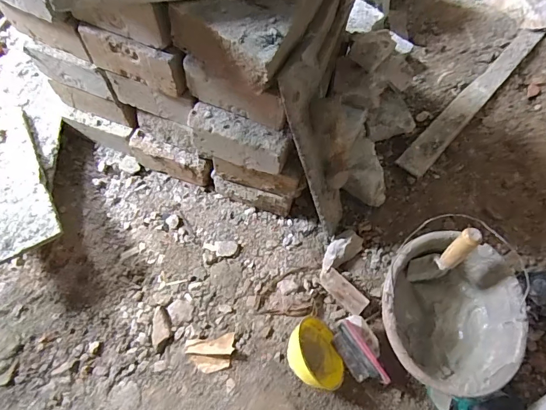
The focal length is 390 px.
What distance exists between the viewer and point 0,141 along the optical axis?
96.2cm

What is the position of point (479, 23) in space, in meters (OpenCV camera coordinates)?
(0.714, -0.629, 1.365)

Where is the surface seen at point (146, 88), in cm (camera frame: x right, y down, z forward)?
(-26.2, -24.1, 81.2)

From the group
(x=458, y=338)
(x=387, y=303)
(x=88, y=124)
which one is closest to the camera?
(x=387, y=303)

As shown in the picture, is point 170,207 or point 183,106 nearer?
point 183,106

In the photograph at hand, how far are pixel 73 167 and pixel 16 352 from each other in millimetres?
463

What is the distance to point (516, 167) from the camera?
1109mm

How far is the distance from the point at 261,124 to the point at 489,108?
0.799 metres

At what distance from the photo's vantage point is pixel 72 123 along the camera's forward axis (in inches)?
40.98

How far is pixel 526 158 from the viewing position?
112.4cm

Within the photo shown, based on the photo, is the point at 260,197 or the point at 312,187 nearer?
the point at 312,187

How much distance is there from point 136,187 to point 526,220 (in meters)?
1.034

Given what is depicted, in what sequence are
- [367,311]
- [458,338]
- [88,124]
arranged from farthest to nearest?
[88,124] → [367,311] → [458,338]

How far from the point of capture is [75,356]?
2.838ft

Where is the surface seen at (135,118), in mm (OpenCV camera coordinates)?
(-336, -212, 960)

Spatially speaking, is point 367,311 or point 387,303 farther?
point 367,311

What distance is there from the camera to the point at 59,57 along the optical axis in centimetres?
85.2

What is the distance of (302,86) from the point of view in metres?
0.664

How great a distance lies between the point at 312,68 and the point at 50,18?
1.656ft

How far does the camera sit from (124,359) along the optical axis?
85.9cm

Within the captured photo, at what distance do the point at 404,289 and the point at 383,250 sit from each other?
0.141 m

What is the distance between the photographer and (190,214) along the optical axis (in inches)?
40.09

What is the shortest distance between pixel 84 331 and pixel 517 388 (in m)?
0.971
